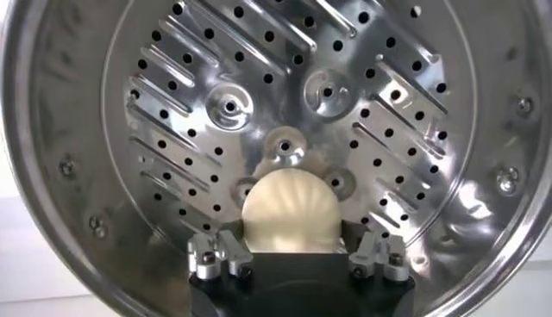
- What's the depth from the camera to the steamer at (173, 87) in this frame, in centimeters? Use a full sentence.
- Along the camera's viewing axis, the steamer at (173, 87) is 21.4 cm out.
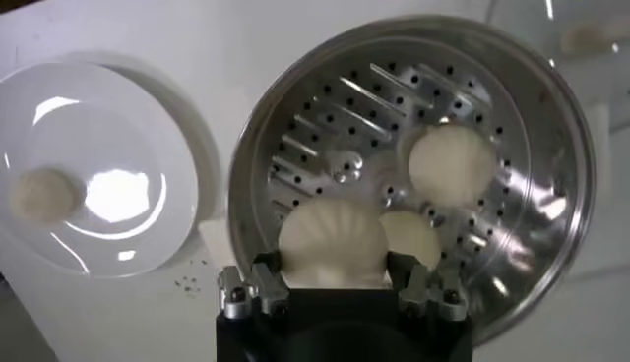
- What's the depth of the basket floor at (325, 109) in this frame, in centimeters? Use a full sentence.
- Along the camera's viewing axis, the basket floor at (325, 109) is 31.2 cm out.
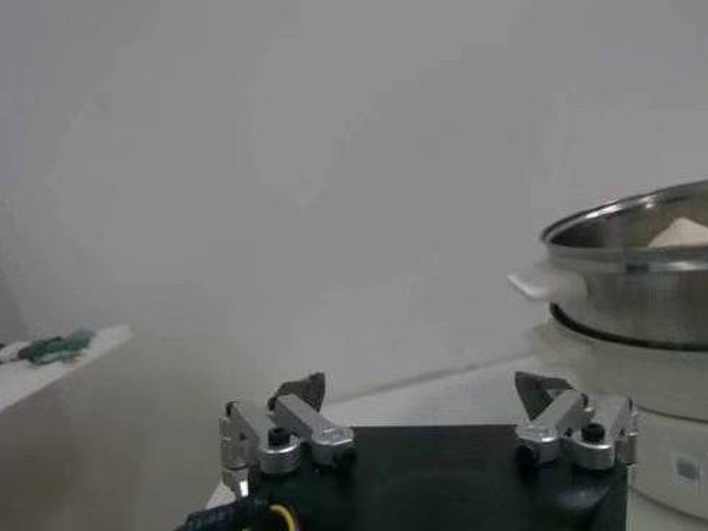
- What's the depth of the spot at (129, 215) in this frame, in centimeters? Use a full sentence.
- Along the camera's viewing axis, the spot at (129, 215) is 74.0 cm out.
